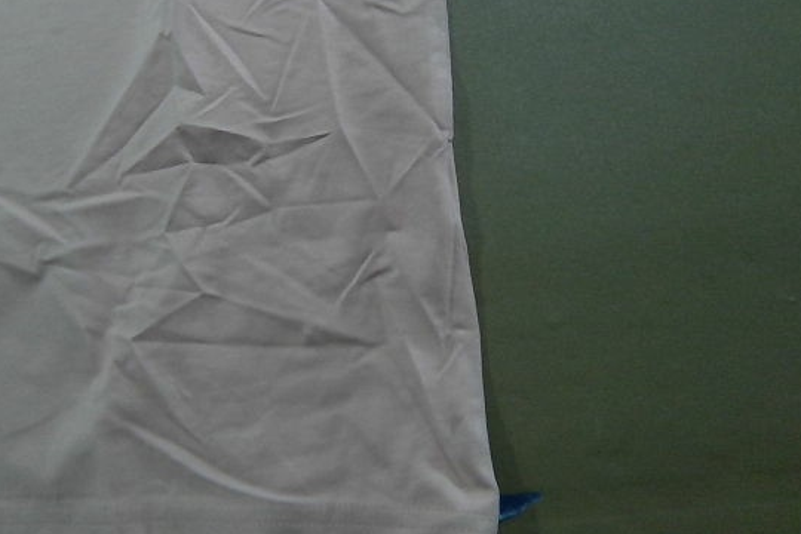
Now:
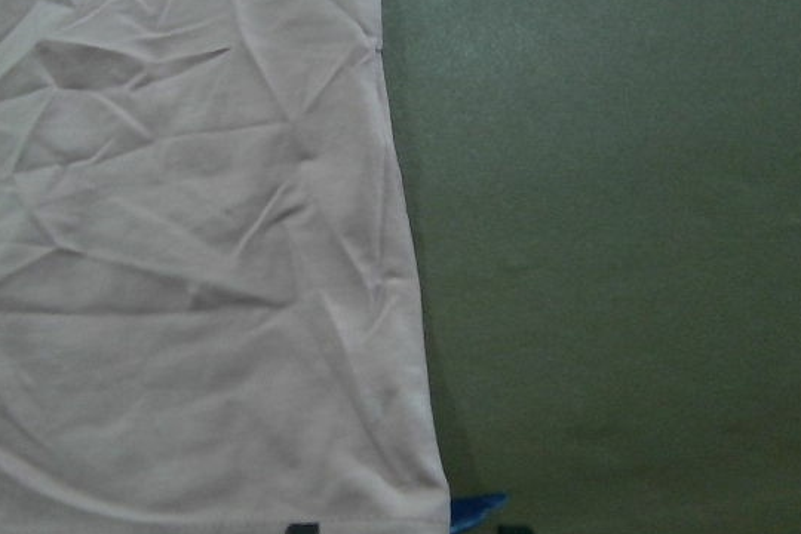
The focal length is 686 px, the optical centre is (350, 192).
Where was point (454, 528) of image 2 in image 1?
[502, 516]
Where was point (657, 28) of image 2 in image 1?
[681, 127]
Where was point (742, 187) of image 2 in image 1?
[740, 266]
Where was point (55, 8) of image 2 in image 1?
[188, 94]
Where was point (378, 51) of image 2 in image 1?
[450, 141]
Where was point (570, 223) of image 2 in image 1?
[600, 290]
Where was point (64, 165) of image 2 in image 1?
[204, 227]
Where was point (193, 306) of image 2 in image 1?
[307, 342]
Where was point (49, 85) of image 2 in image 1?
[189, 161]
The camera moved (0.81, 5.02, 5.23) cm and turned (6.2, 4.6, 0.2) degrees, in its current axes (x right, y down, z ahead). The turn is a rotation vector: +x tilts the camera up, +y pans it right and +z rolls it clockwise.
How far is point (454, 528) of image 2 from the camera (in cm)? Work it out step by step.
Match in image 1: (502, 516)
Lens distortion: small
Corrected for the turn = (502, 516) rotated by (-6.2, -4.6, -0.2) degrees = (454, 606)
Parallax in y = 606 - 528 = 78 px
Pixels from centre = 606 - 192 = 414 px
Depth = (focal length * move down - pixels from centre * move ahead) / parallax = (686 * 5.02 - 414 * 5.23) / 78 = (3443.72 - 2165.22) / 78 = 1278.5 / 78 = 16.4 cm
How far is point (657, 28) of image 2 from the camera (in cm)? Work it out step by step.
Match in image 1: (681, 127)
Lens distortion: small
Corrected for the turn = (681, 127) rotated by (-6.2, -4.6, -0.2) degrees = (614, 201)
Parallax in y = 201 - 28 = 173 px
Pixels from centre = 201 - 192 = 9 px
Depth = (focal length * move down - pixels from centre * move ahead) / parallax = (686 * 5.02 - 9 * 5.23) / 173 = (3443.72 - 47.07) / 173 = 3396.65 / 173 = 19.6 cm
